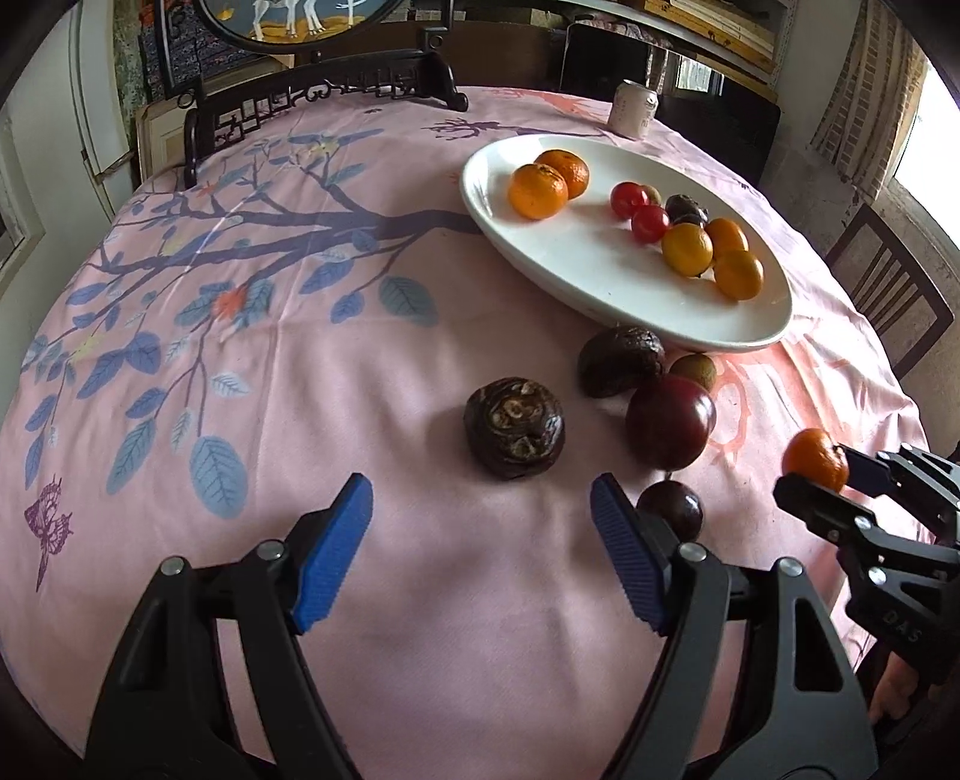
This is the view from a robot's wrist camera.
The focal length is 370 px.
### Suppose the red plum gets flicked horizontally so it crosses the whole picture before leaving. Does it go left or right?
Left

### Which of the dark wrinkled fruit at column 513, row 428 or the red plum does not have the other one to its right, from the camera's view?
The red plum

